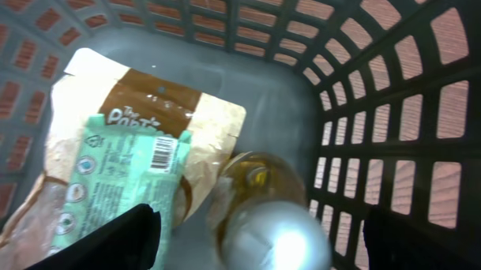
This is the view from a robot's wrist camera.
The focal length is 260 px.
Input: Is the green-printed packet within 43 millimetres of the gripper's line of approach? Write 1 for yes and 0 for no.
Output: 0
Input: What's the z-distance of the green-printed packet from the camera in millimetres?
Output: About 184 millimetres.
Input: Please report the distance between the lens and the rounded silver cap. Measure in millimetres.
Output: It's about 69 millimetres away.
